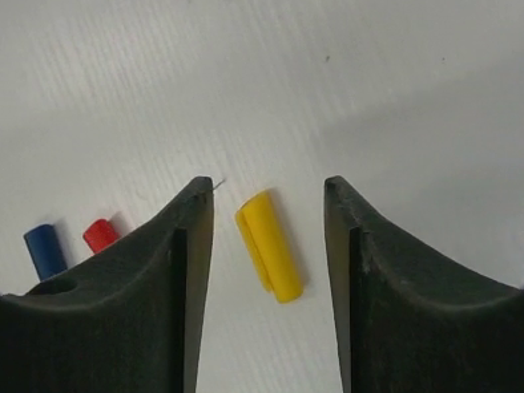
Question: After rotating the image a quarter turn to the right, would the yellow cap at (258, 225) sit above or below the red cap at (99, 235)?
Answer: below

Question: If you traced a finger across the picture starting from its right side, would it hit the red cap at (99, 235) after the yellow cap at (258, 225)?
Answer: yes

